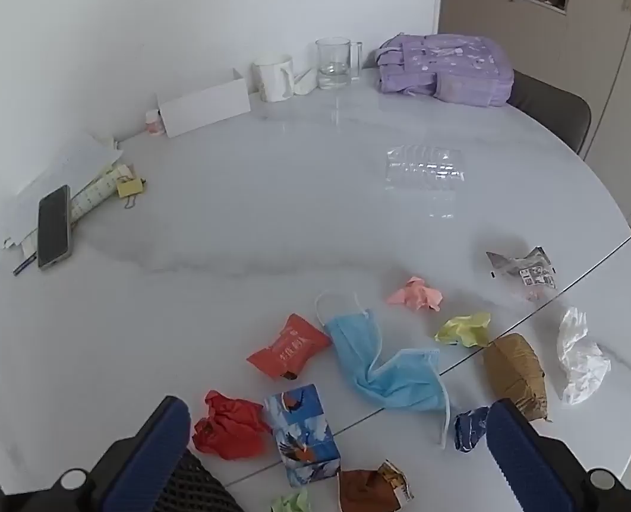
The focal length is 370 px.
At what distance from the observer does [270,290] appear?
437mm

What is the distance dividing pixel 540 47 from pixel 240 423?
7.710 ft

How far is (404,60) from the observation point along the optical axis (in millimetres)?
784

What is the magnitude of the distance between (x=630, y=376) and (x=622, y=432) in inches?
3.20

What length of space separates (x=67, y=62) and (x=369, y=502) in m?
0.922

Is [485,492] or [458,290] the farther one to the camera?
[458,290]

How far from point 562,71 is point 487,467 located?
2.171 meters

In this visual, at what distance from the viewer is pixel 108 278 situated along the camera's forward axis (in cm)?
47.3

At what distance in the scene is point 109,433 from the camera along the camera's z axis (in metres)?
0.324

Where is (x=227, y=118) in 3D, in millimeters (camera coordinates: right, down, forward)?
(-194, -307, 756)

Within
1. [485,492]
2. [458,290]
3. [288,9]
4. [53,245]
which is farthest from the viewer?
[288,9]

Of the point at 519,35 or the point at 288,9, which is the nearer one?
the point at 288,9

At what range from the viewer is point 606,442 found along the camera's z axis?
0.883ft

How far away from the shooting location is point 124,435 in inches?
12.70

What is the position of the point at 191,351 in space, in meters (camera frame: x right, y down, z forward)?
(-0.143, 0.104, 0.388)

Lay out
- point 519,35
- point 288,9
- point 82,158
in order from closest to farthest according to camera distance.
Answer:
point 82,158
point 288,9
point 519,35

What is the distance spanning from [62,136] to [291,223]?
634 millimetres

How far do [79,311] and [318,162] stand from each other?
44.5 centimetres

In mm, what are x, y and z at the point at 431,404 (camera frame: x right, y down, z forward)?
(108, 137, 309)

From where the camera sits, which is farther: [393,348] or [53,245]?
[53,245]

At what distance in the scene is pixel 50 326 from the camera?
0.424 m

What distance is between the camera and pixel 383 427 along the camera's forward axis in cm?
31.9

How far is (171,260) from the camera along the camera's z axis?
48.5cm
